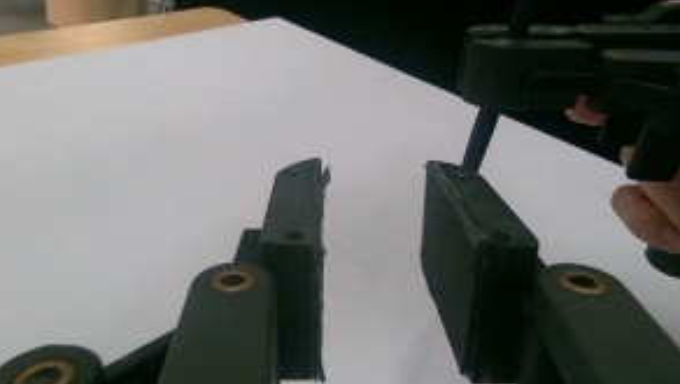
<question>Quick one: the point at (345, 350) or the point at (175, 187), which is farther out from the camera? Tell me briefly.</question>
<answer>The point at (175, 187) is farther.</answer>
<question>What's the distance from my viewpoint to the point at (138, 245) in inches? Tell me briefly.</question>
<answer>It's about 10.2 inches away.</answer>
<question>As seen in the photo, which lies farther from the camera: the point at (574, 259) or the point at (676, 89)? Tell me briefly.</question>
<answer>The point at (574, 259) is the farther one.</answer>
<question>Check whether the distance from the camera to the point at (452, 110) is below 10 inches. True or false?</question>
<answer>False</answer>
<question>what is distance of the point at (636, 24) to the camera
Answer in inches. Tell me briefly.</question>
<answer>Roughly 7.8 inches from the viewpoint.</answer>
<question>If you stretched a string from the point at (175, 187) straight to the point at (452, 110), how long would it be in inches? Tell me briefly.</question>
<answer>Best guess: 12.2 inches.</answer>
